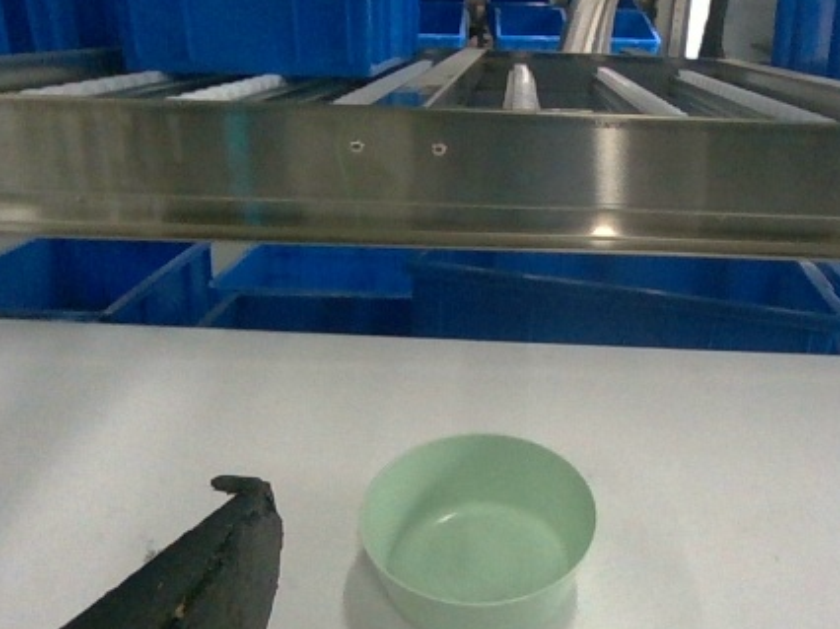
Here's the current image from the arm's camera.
Input: how far should the hand go to the side and up or down to be in front of the green bowl near (478,521)
Give it in cm.
Output: left 4.6, down 24.4
Input: how far in front of the tool tip is the green bowl near (478,521), along the approach
Give it in cm.
Output: 25.7
